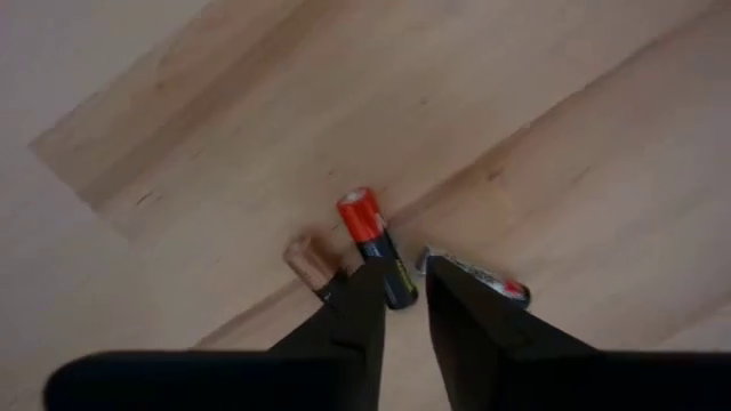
Is the Duracell battery at (313, 263) on the left-hand side of the gripper?
(A) No (B) Yes

(B)

Estimate from the photo: is the red-ended battery at (359, 209) more than 6 cm from the gripper's fingertips in a straight line?
(A) No (B) Yes

(A)

